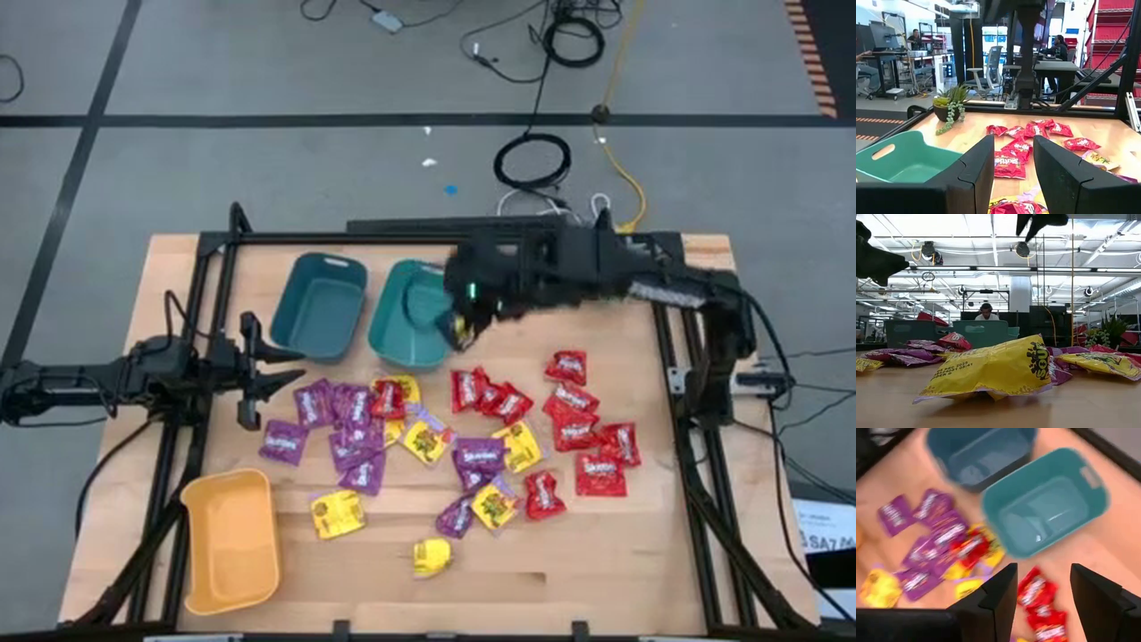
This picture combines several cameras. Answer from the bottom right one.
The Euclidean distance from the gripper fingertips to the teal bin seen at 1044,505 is 31 centimeters.
